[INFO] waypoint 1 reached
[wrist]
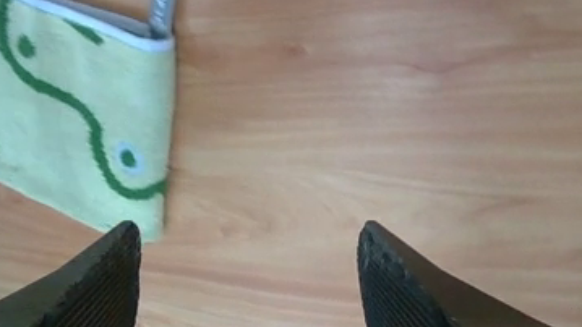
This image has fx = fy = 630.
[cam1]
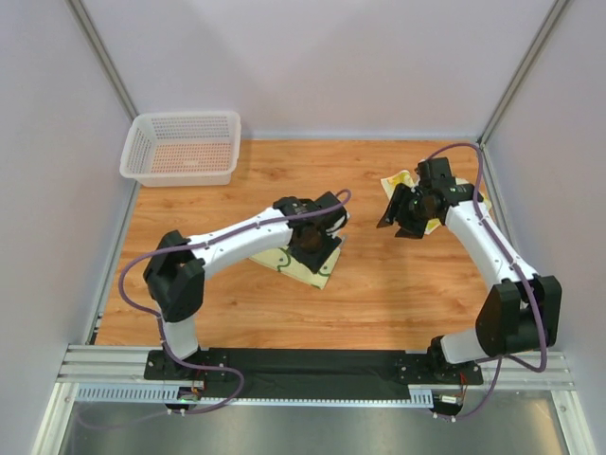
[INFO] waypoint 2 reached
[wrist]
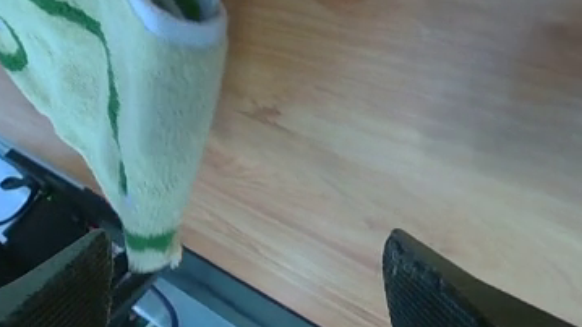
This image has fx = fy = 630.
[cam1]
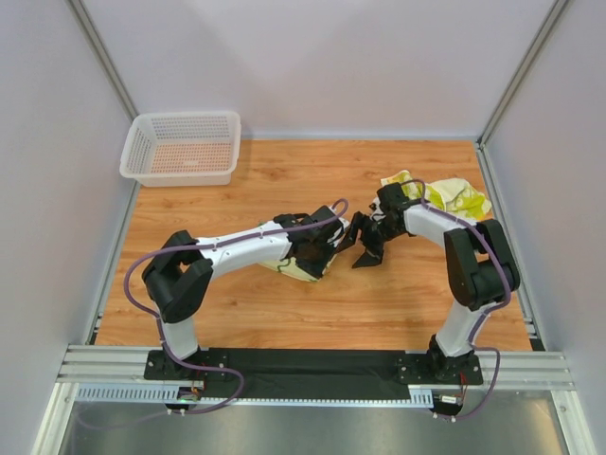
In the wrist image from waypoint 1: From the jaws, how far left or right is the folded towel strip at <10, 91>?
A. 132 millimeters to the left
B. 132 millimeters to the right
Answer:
A
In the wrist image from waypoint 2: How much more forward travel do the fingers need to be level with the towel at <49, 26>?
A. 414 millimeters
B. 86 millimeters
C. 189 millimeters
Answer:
B
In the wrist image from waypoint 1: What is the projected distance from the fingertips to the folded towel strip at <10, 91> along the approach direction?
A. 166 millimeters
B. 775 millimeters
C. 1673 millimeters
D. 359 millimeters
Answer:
A
